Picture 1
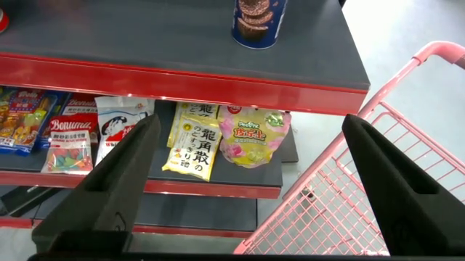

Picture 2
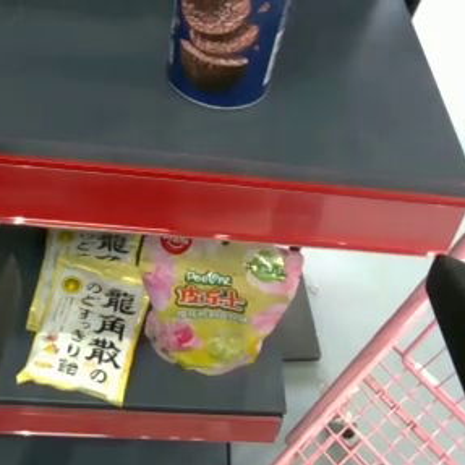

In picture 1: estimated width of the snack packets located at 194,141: 0.114m.
